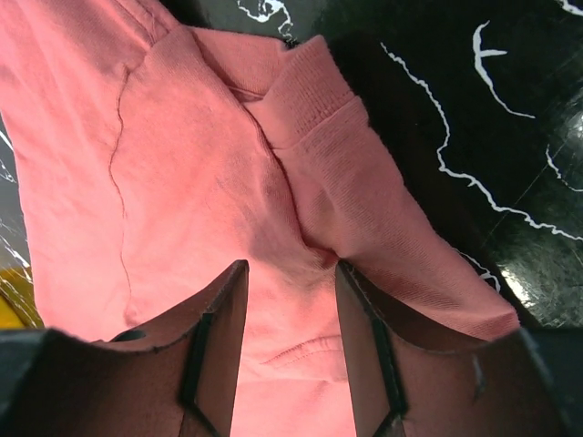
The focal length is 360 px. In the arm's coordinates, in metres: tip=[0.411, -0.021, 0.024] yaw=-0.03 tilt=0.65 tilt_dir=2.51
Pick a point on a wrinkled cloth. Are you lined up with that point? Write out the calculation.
Wrinkled cloth: pixel (180, 150)
Going straight down, the gripper lands at: (295, 264)
Error right in the image ≈ -0.060 m
Error up in the image ≈ 0.040 m
Image right, in the arm's axes = (cos(yaw), sin(yaw)) = (cos(-0.03), sin(-0.03)) = (1.000, -0.030)
Image up, in the arm's axes = (-sin(yaw), cos(yaw)) = (0.030, 1.000)
Move = error right × image right + error up × image up = -0.060 × (1.000, -0.030) + 0.040 × (0.030, 1.000) = (-0.059, 0.042) m
Target = tip + move = (0.411, -0.021) + (-0.059, 0.042) = (0.352, 0.021) m
Distance to move = √((-0.059)² + 0.042²) = 0.072 m
Lined up (within 0.02 m)? 0.072 ≥ 0.02, so no
